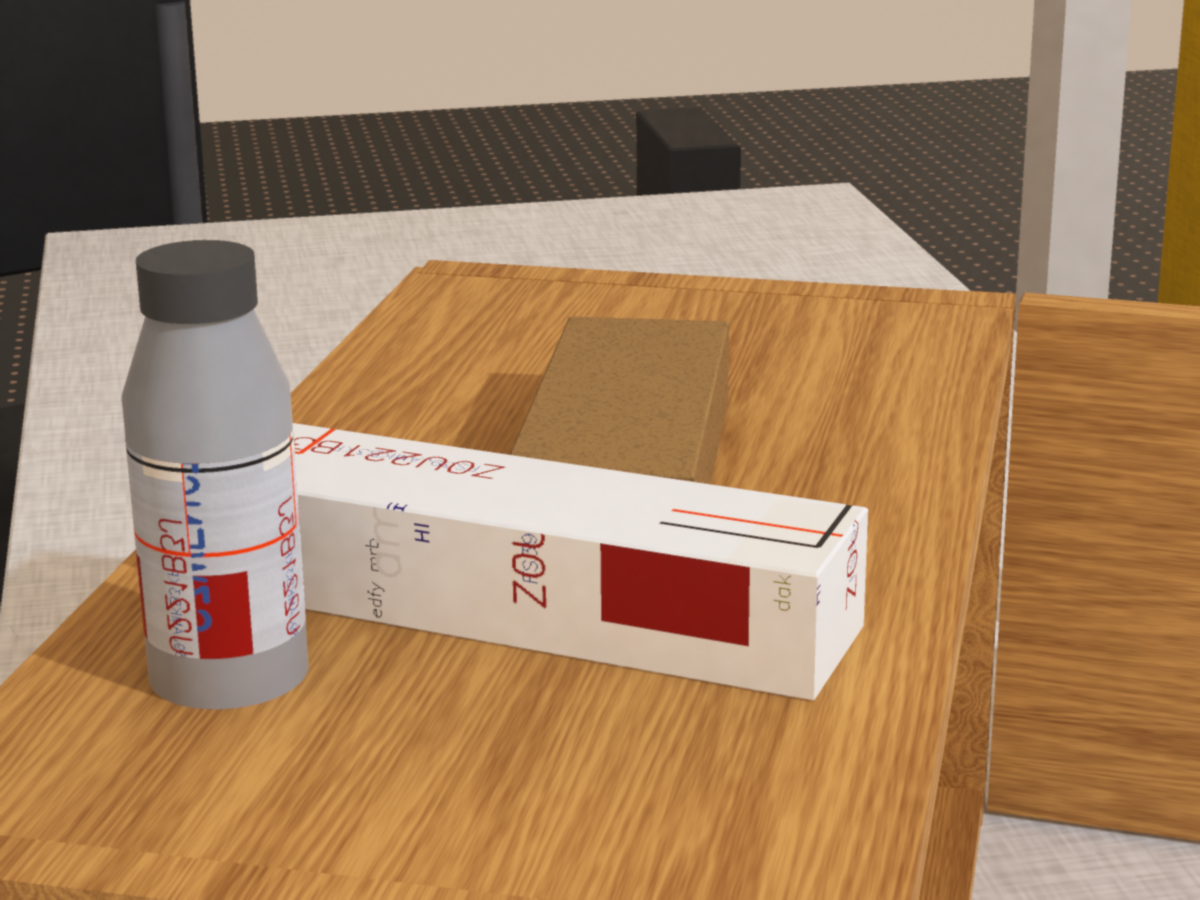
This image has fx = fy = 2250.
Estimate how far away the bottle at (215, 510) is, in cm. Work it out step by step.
Real size ≈ 12.4 cm
Endpoints: (192, 240), (233, 707)
Size in pixels = sqrt((233 - 192)^2 + (707 - 240)^2) = 469 px
Distance from the camera = focal length * real size / size in pixels = 2250 * 12.4 / 469 = 59.5 cm
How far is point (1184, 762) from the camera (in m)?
0.961
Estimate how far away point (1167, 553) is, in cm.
92.9
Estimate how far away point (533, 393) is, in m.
0.817
